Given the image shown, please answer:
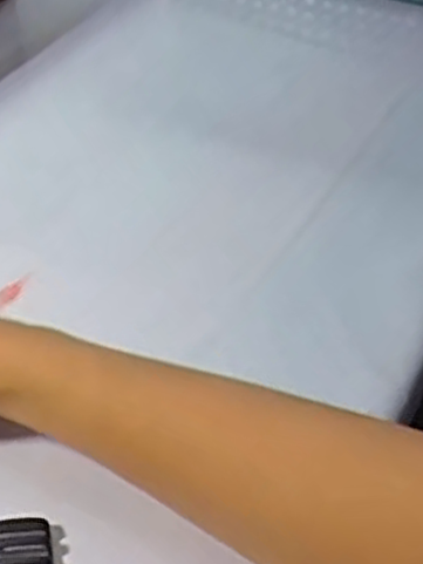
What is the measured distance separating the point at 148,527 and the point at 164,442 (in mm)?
43

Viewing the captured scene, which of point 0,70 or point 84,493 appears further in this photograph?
point 0,70

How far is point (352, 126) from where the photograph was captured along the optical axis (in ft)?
1.982

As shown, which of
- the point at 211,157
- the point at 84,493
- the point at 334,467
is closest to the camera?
the point at 334,467

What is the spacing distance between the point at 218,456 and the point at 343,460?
1.78 inches

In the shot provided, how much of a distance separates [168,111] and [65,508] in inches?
12.23

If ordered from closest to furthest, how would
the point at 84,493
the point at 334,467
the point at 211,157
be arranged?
the point at 334,467, the point at 84,493, the point at 211,157

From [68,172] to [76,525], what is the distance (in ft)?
0.855

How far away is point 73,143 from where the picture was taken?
55.1cm

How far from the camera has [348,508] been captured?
30.2 cm

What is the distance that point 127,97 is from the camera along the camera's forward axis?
0.580 metres

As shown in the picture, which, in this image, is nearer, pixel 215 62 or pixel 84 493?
pixel 84 493

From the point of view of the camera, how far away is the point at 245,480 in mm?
316

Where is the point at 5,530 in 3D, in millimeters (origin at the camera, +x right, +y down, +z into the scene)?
(-81, 98, 334)

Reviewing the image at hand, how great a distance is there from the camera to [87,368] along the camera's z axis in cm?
32.5

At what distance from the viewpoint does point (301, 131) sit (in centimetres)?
59.3

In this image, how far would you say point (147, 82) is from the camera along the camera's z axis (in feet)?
1.942

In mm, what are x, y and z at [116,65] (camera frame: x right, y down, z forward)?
(-65, -147, 600)

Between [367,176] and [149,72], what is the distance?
0.162 metres

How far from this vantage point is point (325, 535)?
1.010 feet

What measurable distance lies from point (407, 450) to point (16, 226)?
300 millimetres

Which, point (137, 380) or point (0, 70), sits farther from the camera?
point (0, 70)

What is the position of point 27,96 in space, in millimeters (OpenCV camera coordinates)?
(-120, -120, 568)
